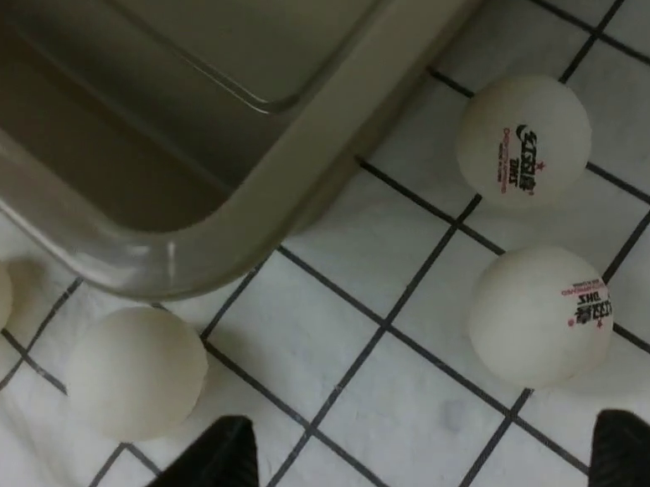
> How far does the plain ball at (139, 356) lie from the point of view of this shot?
Approximately 8.6 in
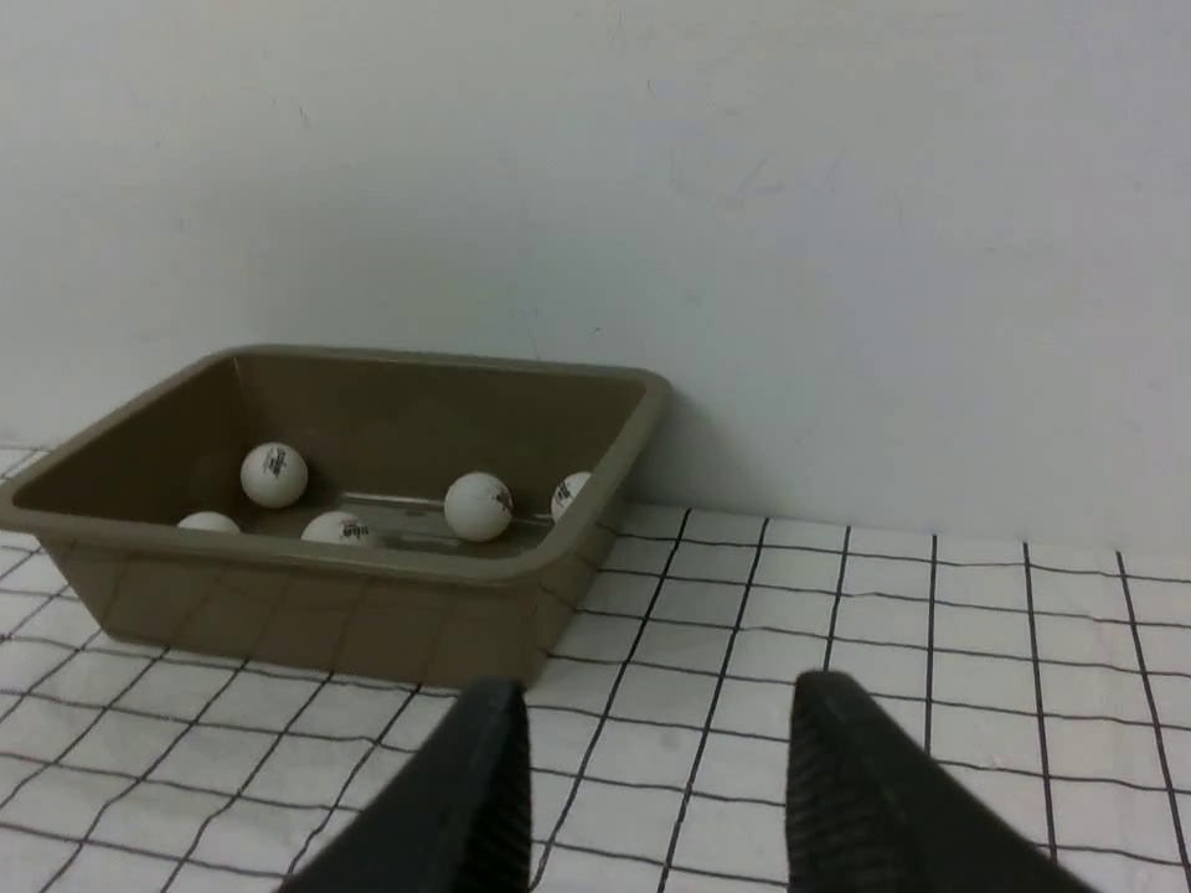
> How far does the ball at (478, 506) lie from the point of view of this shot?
Approximately 25.1 in
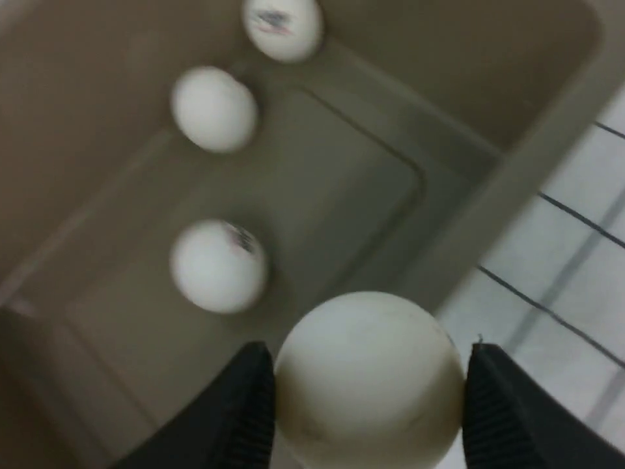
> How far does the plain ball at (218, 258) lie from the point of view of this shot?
Approximately 9.9 in
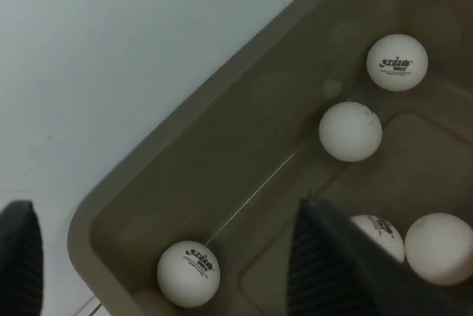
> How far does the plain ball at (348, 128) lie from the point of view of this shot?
Approximately 17.1 in
